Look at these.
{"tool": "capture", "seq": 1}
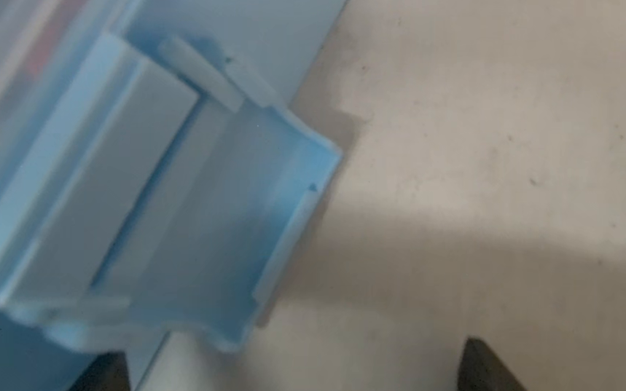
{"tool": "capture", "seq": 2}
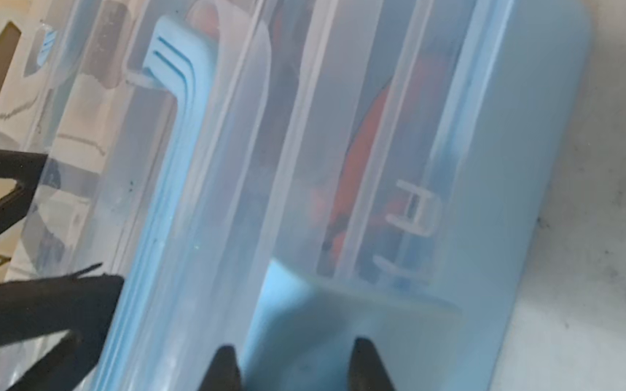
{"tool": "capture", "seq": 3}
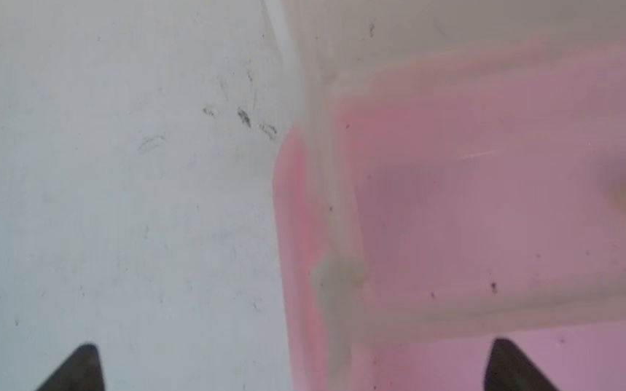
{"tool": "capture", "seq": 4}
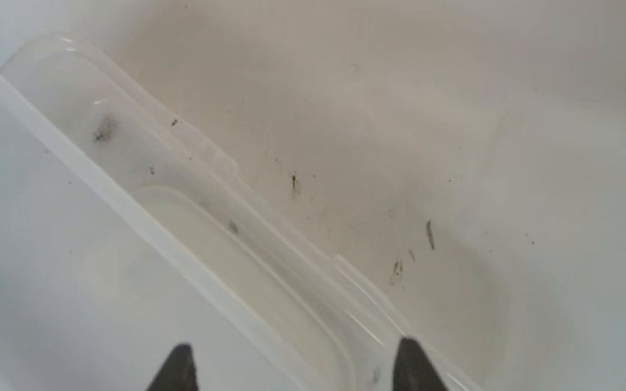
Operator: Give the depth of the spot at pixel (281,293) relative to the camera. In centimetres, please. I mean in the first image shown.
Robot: around 12.1 centimeters
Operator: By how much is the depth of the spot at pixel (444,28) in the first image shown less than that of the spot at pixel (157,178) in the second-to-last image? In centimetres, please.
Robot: 11.0 centimeters
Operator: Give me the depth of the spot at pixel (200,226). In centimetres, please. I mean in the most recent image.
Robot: around 25.5 centimeters
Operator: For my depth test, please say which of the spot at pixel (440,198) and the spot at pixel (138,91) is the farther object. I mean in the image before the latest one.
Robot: the spot at pixel (138,91)
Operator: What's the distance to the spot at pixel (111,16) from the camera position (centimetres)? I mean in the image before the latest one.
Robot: around 25.2 centimeters
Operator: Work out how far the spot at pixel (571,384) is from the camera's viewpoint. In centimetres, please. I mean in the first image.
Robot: around 10.5 centimeters
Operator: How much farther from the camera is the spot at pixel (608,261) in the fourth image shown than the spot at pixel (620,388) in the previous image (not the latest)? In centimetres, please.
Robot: 6.8 centimeters
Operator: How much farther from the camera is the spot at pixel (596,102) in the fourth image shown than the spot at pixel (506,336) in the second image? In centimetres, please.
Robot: 8.1 centimeters
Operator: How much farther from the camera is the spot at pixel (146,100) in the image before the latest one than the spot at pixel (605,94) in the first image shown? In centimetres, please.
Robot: 12.8 centimeters
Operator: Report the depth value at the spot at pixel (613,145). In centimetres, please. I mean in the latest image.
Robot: around 26.1 centimeters
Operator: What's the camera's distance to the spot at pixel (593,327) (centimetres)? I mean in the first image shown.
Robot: around 10.6 centimeters
